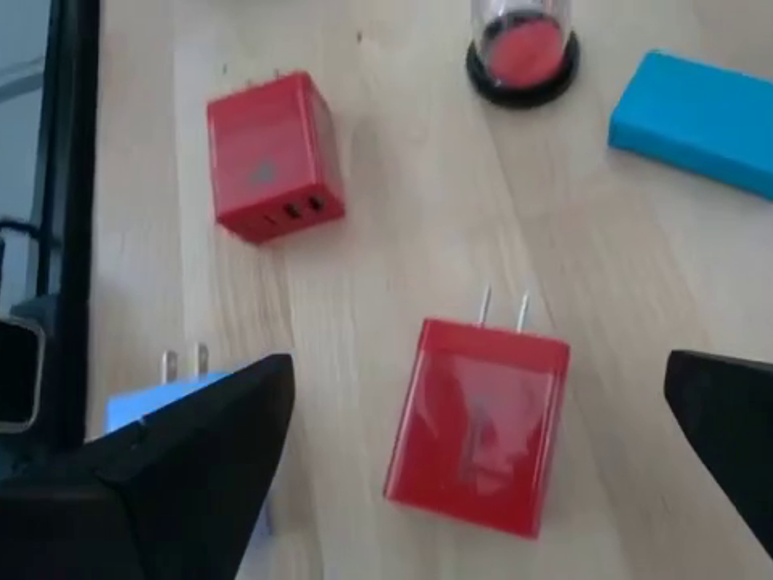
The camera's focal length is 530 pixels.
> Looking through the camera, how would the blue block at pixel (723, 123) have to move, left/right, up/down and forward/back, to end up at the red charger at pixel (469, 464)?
left 8.8 cm; down 10.5 cm; back 3.0 cm
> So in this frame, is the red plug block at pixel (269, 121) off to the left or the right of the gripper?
left
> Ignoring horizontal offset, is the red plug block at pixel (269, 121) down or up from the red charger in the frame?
up
